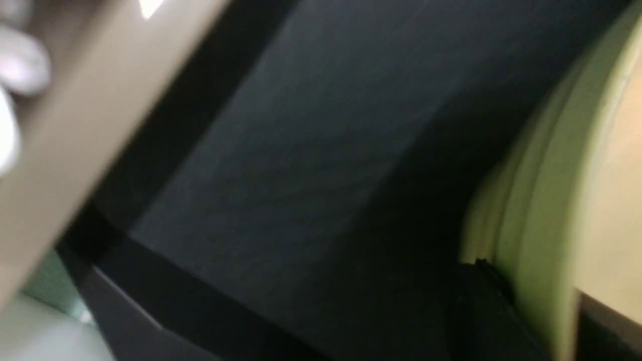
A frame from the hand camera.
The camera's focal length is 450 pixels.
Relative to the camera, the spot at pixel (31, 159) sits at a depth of 9.3 centimeters.
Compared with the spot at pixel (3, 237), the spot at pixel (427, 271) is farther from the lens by 12.1 centimeters.
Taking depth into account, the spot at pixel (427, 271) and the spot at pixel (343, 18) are 12.1 centimeters apart.
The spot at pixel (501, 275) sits 10.7 centimeters from the camera.
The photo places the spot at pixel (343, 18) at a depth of 18.4 centimeters.
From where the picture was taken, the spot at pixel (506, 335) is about 8.5 centimeters away.
